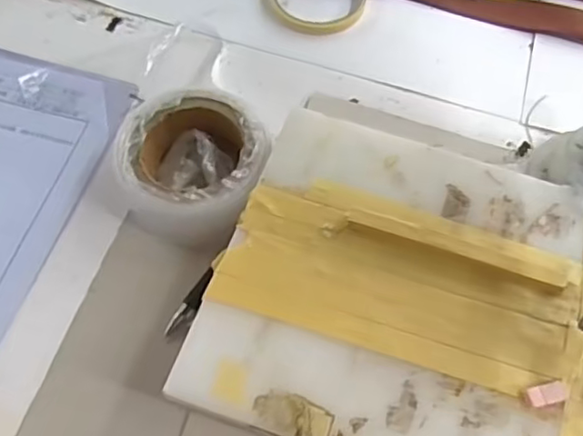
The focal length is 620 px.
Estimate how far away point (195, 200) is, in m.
0.408
